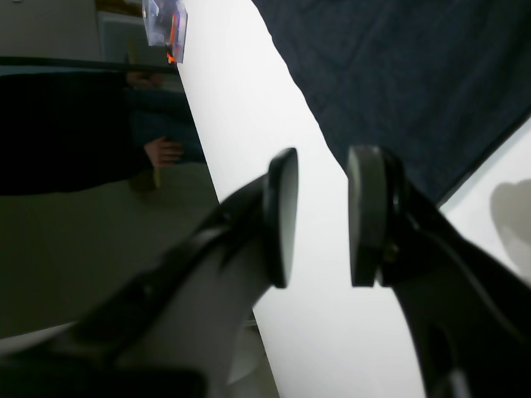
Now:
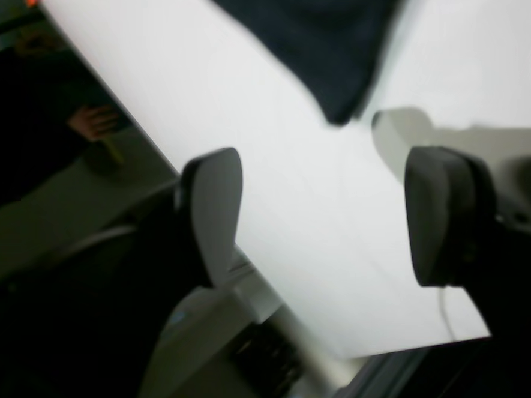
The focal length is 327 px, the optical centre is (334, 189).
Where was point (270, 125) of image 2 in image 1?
[326, 223]
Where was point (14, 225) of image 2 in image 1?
[46, 212]
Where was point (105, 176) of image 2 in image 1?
[142, 196]
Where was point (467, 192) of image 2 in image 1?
moved
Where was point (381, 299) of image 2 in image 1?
[365, 385]
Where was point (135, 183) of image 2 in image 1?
[164, 211]
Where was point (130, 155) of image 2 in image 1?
[171, 185]
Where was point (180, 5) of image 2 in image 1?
[295, 129]
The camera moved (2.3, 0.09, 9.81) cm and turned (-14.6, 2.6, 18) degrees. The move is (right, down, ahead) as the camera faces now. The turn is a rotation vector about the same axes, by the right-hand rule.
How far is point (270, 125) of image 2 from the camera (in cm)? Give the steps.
In image 1: (326, 223)
Lens distortion: small
Without the rotation = (326, 223) rotated by (14.6, -2.6, -18) degrees = (309, 144)
Shift in x = 309 − 270 = 39 px
Pixels from centre = 309 − 334 = -25 px
Depth = (focal length × move right − pixels from centre × move ahead) ÷ shift = (327 × 2.3 − (-25) × 9.81) ÷ 39 = (752.1 − (-245.25)) ÷ 39 = 997.35 ÷ 39 = 25.6 cm
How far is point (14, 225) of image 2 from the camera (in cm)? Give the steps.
In image 1: (46, 212)
Lens distortion: too large to triangulate
Depth by eye ≈ 160.9 cm
